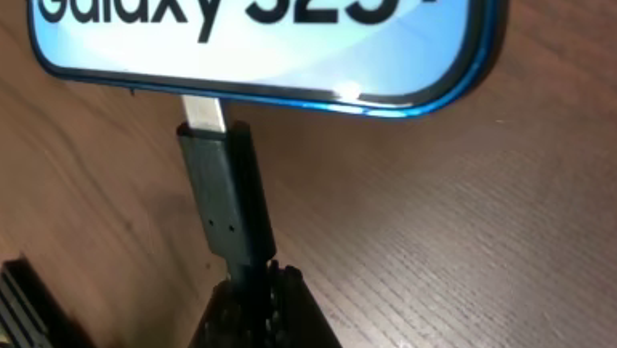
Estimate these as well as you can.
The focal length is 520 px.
The camera sees the point at x=390, y=281 at a depth of 0.331 m.
The depth of the point at x=294, y=190 exceeds that of the point at x=359, y=32 by 0.303 m.
Looking through the camera, the point at x=470, y=201 is about 0.308 m away.
Measured point to point, the point at x=294, y=190 and the point at x=292, y=157 are 0.022 m apart.
The camera is separated from the point at x=292, y=157 by 0.366 m.
From the lens, the point at x=362, y=209 is about 0.340 m away.
Measured from the camera, the point at x=221, y=20 is 0.069 m away.
